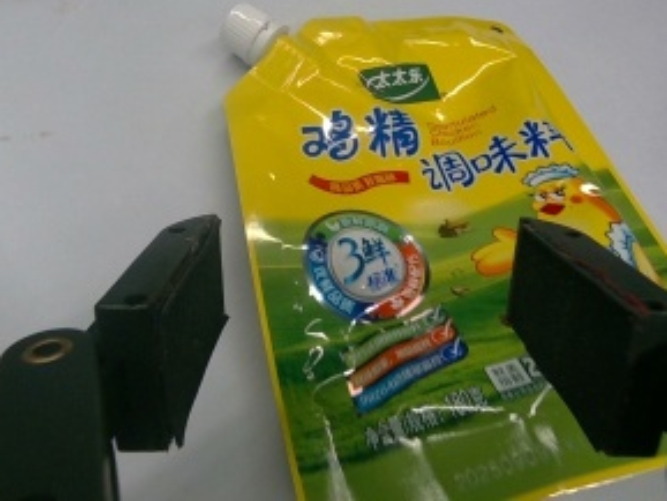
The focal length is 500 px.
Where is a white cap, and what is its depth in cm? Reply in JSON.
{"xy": [248, 33], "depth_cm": 20.9}
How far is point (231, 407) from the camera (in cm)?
14.9
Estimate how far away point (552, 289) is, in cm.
8.5
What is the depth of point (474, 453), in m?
0.123
